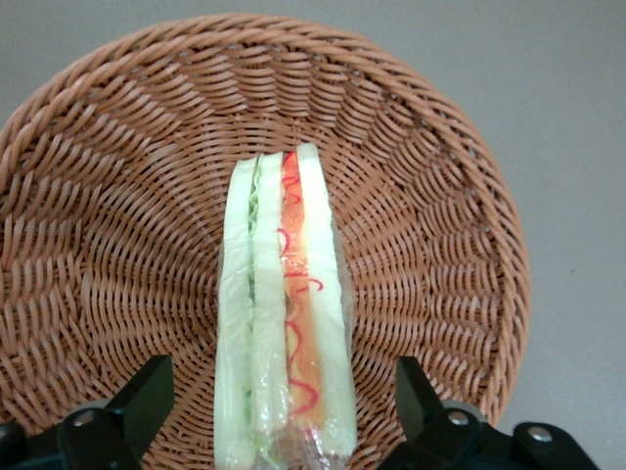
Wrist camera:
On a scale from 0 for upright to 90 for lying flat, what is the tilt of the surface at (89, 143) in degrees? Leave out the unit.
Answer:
30
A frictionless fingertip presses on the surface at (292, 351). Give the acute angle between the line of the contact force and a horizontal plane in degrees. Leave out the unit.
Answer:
54
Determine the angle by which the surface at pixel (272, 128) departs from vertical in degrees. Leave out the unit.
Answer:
81
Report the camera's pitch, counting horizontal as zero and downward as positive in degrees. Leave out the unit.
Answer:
84
